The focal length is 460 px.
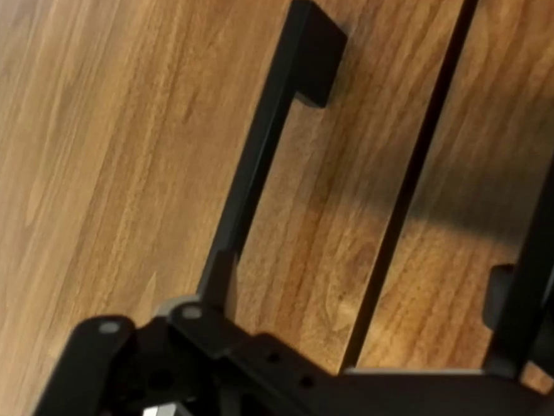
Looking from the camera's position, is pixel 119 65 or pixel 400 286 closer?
pixel 400 286

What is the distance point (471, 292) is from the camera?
0.521 ft

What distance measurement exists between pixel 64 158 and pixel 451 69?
25.0 centimetres

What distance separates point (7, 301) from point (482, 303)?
0.30 metres

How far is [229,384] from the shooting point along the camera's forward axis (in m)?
0.09

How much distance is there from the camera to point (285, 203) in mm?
206

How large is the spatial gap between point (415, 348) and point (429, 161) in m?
0.07

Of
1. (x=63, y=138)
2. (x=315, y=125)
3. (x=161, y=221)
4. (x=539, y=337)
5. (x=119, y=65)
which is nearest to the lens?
(x=539, y=337)

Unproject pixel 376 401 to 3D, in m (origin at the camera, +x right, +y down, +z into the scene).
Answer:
(0.019, 0.037, 0.087)

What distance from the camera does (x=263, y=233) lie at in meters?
0.21

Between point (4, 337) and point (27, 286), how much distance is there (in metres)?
0.04

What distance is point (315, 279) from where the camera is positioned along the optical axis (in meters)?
0.19

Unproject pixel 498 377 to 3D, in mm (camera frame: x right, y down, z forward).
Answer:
(46, 35, 95)

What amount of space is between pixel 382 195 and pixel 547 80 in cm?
6.8

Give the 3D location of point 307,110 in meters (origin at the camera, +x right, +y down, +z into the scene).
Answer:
(0.014, -0.044, 0.209)

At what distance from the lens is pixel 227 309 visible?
130 mm

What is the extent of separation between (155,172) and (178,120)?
3.2 cm

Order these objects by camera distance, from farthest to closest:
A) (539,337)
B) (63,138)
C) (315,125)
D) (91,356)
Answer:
(63,138) > (315,125) > (539,337) > (91,356)

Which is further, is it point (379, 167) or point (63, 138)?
point (63, 138)

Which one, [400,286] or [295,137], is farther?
[295,137]

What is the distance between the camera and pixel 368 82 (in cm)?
19.5

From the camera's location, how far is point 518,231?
0.506 feet

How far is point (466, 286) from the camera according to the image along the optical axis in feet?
0.53
